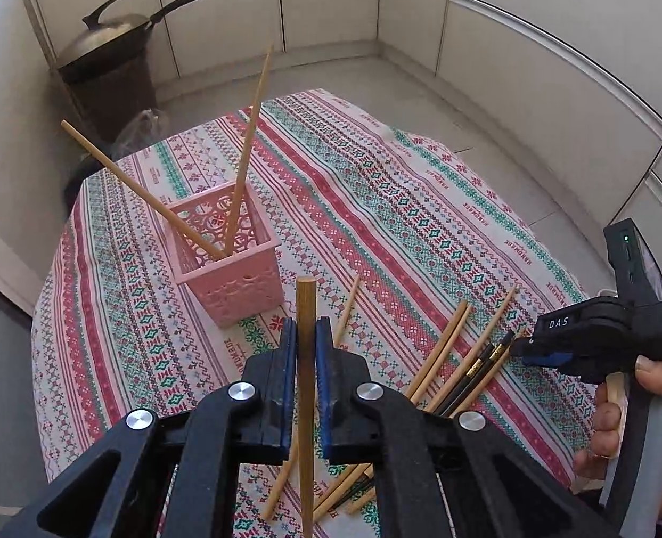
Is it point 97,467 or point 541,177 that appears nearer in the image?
point 97,467

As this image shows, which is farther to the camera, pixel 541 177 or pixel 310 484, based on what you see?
pixel 541 177

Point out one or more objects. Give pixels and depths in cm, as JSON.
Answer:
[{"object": "patterned tablecloth", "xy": [415, 219], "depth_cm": 36.2}, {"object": "pink basket", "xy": [228, 267], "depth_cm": 21.5}]

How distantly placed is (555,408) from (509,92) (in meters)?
0.809

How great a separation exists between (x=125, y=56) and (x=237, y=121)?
19.62 inches

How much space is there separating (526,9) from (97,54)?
3.429ft

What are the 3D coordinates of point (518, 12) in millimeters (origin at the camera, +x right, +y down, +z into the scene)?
(483, -615, 521)

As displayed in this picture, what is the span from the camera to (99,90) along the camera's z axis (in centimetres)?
60.7

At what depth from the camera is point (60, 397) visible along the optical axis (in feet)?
0.763

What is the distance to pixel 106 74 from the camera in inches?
22.78

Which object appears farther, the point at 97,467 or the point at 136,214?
the point at 136,214

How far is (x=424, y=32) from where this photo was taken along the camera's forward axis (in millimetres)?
867

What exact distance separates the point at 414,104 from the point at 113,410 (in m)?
1.119

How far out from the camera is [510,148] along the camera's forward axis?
0.827 m

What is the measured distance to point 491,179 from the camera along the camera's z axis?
0.787m

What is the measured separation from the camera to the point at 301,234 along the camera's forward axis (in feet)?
1.143

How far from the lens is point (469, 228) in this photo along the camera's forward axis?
35.7cm

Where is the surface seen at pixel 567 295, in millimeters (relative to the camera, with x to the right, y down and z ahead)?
(274, 35, 306)
